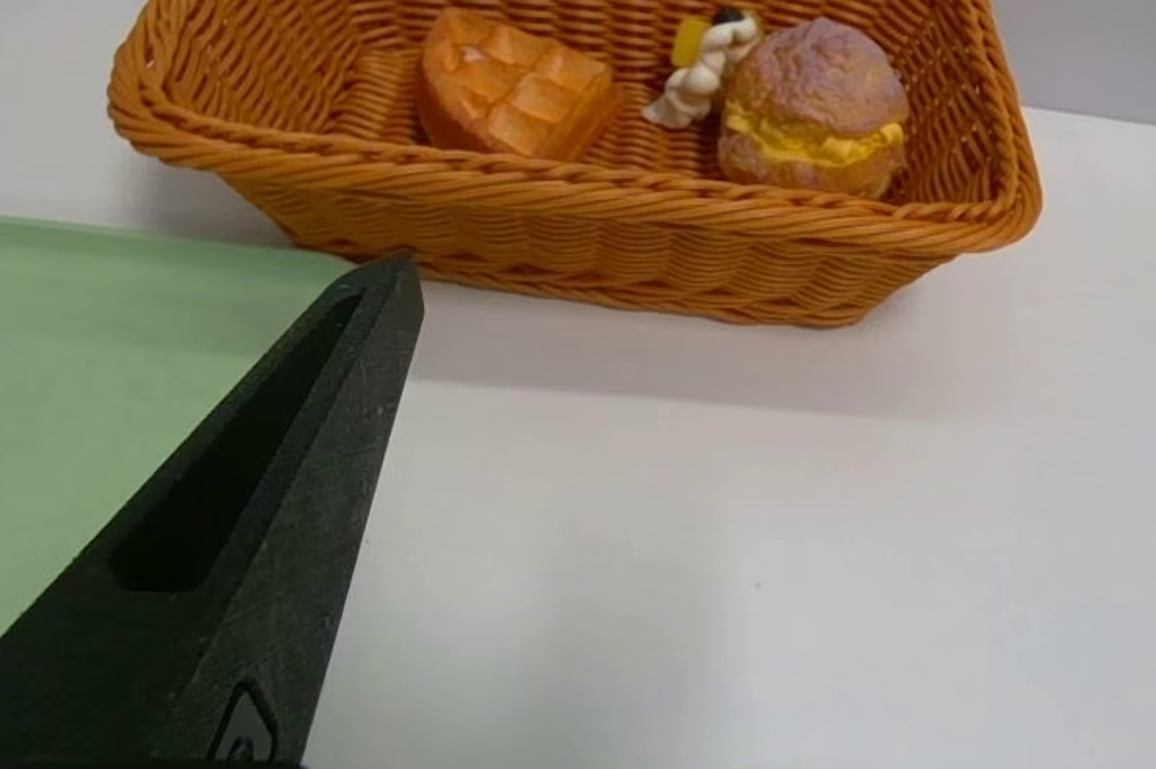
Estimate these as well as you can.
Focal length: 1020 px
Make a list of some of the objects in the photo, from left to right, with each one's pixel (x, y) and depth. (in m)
1. brown waffle bread: [488, 85], 0.390 m
2. cream puff: [817, 103], 0.379 m

